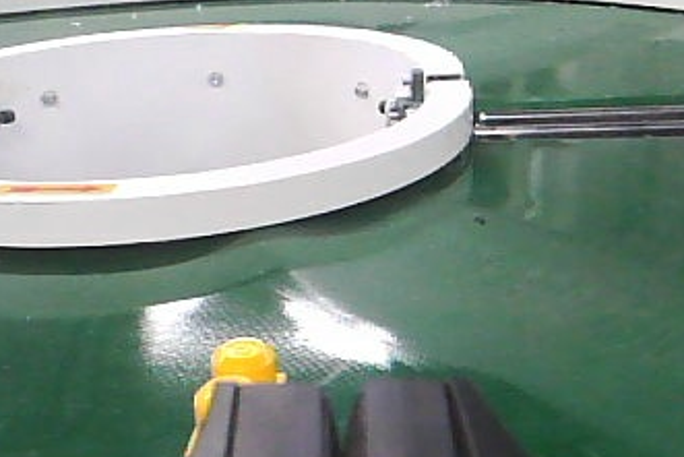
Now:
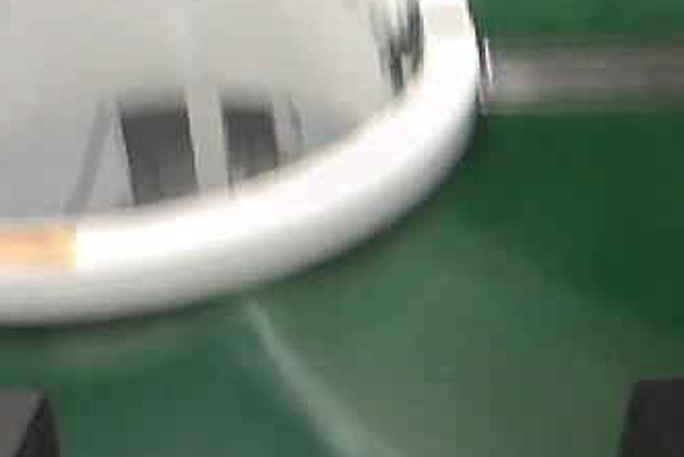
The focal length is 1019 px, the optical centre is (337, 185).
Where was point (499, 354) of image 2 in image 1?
[489, 271]
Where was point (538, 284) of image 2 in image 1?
[526, 232]
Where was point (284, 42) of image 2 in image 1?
[302, 139]
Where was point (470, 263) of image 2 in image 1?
[465, 221]
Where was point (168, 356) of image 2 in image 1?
[192, 273]
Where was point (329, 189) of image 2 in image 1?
[339, 156]
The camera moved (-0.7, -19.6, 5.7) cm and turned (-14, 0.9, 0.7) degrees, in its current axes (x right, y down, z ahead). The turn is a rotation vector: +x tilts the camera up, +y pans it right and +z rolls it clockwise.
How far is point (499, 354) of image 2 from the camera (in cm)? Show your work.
Same point in image 1: (489, 271)
Lens distortion: small
Corrected for the turn = (489, 271) rotated by (14, -0.9, -0.7) degrees = (473, 19)
Disparity in y = 19 − 354 = -335 px
Pixels from centre = 19 − 185 = -166 px
Depth = (focal length × move down − pixels from centre × move ahead) ÷ disparity = (1019 × (-19.6) − (-166) × 5.7) ÷ (-335) = (-19972.4 − (-946.2)) ÷ (-335) = -19026.2 ÷ (-335) = 56.8 cm
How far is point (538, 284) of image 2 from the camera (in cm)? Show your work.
Same point in image 1: (526, 232)
Lens distortion: small
Corrected for the turn = (526, 232) rotated by (14, -0.9, -0.7) degrees = (512, -22)
Disparity in y = -22 − 284 = -306 px
Pixels from centre = -22 − 185 = -207 px
Depth = (focal length × move down − pixels from centre × move ahead) ÷ disparity = (1019 × (-19.6) − (-207) × 5.7) ÷ (-306) = (-19972.4 − (-1179.9)) ÷ (-306) = -18792.5 ÷ (-306) = 61.4 cm
